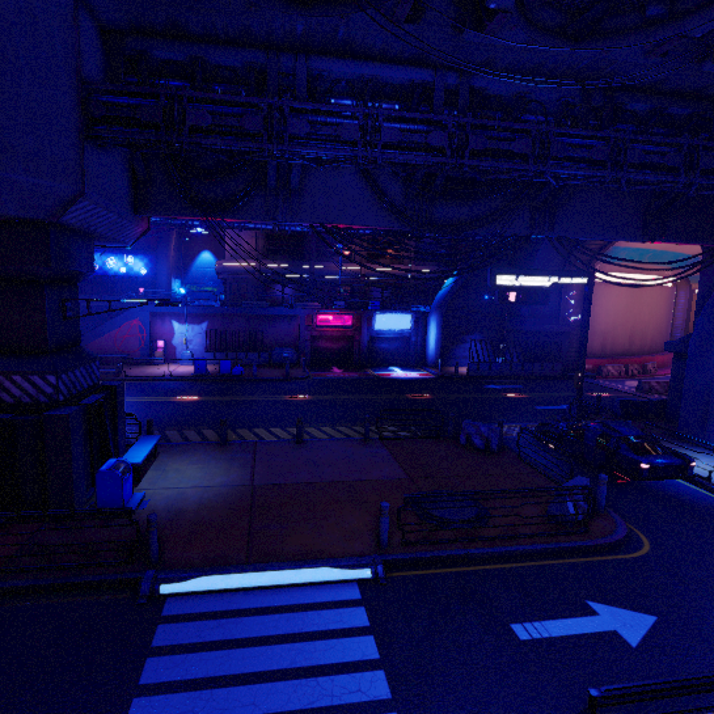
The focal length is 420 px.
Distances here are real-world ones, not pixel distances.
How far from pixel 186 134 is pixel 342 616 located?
37.4ft

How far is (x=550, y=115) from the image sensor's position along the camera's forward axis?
15.3 meters

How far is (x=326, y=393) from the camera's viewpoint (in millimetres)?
25781

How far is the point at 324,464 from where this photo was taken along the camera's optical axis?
14.5 metres

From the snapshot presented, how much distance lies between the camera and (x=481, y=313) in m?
36.6

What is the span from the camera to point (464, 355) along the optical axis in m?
36.8

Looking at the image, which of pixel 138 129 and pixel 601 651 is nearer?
pixel 601 651

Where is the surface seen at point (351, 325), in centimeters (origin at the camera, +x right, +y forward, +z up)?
(-56, 3586, 273)

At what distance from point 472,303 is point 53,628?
3406 centimetres

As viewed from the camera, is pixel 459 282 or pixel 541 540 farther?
pixel 459 282

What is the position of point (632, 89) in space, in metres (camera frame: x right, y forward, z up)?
(8.93, 14.07, 8.75)

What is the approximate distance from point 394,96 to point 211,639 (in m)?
15.5

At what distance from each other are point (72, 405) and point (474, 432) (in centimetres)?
1380

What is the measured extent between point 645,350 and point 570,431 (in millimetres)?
30262

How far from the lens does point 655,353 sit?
1621 inches

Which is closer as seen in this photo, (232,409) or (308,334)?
(232,409)

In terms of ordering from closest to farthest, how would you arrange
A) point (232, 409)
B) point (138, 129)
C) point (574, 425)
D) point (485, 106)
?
1. point (138, 129)
2. point (485, 106)
3. point (574, 425)
4. point (232, 409)

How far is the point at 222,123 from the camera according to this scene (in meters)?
10.3

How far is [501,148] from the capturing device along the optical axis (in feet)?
39.5

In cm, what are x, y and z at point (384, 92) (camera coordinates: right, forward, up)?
(86, 1354, 863)

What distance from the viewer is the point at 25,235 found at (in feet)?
32.1

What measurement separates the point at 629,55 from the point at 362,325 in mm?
27155

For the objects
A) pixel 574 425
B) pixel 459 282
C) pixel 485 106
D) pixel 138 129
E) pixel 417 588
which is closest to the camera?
pixel 417 588
